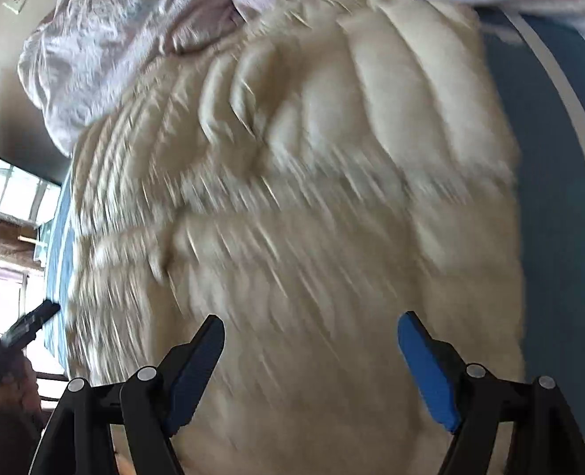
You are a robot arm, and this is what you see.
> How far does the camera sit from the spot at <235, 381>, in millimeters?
About 155 millimeters.
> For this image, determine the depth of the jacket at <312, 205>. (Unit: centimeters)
About 17.0 centimeters.
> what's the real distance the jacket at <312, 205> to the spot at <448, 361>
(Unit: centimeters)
About 12.1 centimeters.
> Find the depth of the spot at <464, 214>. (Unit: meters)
About 0.132 meters.
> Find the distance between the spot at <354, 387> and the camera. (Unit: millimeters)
About 129 millimeters.
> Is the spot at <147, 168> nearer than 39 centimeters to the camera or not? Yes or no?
Yes.
